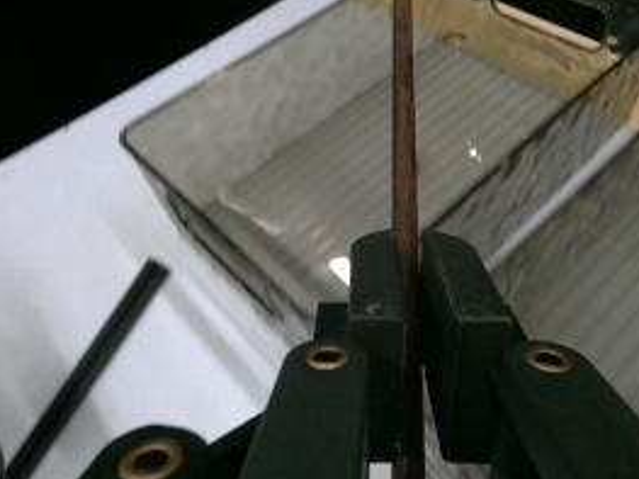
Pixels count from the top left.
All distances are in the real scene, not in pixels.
1. Quick check: how far is the point at (207, 168) from the point at (27, 113)? Roughly is fine. Tell me briefly.
Close to 0.35 meters.
2. What depth does the camera see the point at (30, 477) at? Roughly is fine. Tell me briefly.
0.25 meters.
3. Camera distance of the point at (523, 426)? Roughly is fine. Tell me briefly.
Close to 0.06 meters.
4. is the camera less than 0.3 meters away from the point at (27, 113)
Answer yes or no.
No.
